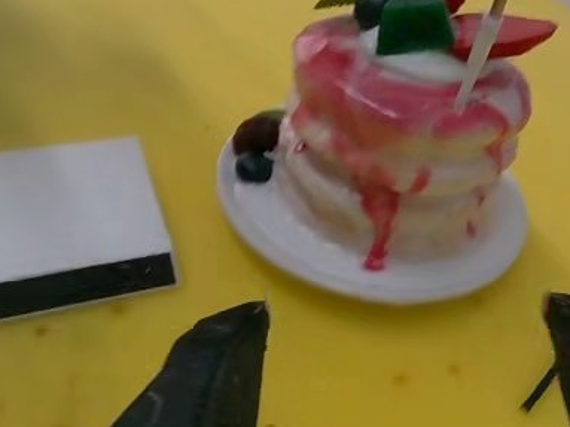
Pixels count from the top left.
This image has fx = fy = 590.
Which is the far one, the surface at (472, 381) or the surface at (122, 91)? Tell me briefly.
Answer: Looks like the surface at (122, 91).
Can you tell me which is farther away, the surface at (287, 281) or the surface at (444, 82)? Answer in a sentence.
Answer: That's the surface at (287, 281).
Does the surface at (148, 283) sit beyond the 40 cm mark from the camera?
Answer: Nope.
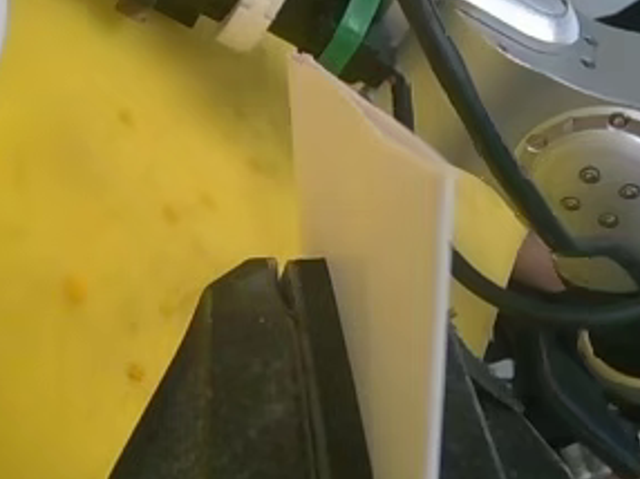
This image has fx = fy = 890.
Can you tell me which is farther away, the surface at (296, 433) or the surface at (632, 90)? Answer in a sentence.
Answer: That's the surface at (632, 90).
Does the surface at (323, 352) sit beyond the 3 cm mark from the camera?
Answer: Yep.
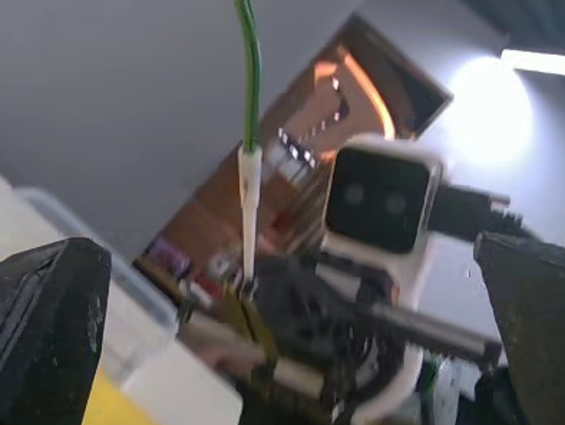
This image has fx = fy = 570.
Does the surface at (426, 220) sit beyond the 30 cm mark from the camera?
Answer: Nope.
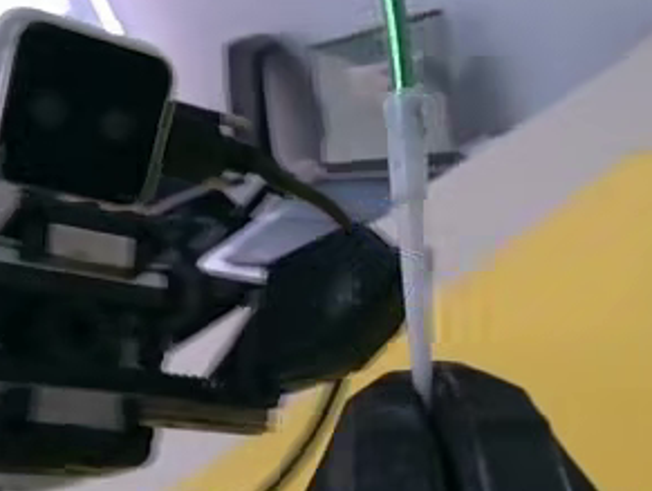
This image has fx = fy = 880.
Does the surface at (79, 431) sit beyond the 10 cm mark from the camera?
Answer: Yep.
